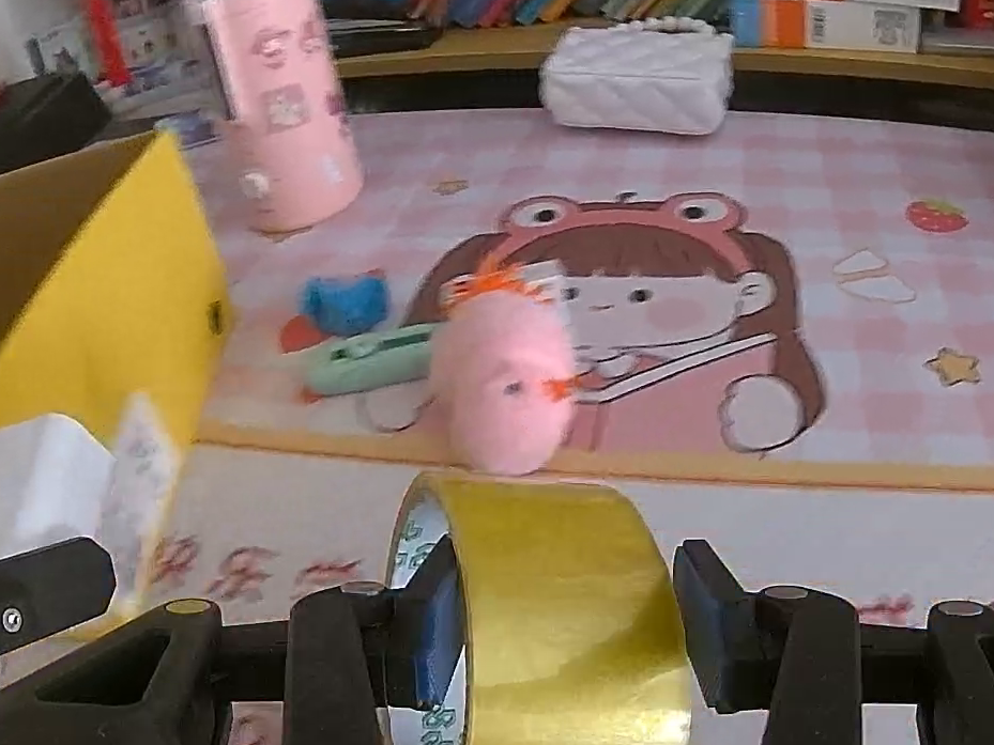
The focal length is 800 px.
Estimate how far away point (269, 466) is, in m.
0.327
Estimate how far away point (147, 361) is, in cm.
31.3
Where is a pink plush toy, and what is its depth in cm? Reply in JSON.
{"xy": [503, 396], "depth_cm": 28.6}
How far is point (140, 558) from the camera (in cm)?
28.1
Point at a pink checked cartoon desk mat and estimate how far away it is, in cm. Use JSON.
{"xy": [974, 214], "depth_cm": 43.1}
